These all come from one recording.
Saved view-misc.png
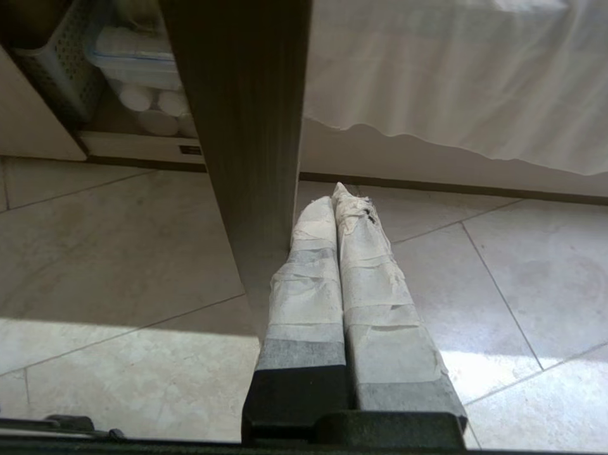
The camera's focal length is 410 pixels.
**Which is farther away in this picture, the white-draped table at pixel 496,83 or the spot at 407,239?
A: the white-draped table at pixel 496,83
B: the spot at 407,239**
B

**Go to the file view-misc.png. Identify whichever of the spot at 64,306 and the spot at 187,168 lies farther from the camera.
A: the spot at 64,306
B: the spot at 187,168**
B

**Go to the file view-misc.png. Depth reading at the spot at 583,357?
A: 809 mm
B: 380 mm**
A

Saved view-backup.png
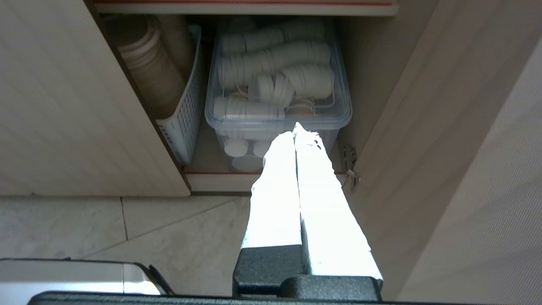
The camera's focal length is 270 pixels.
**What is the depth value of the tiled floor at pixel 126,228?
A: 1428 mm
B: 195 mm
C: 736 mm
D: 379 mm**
C

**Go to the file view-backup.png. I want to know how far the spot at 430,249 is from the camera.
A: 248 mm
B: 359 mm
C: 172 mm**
B

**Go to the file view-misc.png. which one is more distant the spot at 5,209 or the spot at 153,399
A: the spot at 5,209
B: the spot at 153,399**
A

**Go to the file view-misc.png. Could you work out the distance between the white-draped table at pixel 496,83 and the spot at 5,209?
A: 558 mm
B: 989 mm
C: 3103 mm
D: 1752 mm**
B

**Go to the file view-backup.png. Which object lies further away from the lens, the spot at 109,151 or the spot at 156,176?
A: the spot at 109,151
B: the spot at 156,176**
B

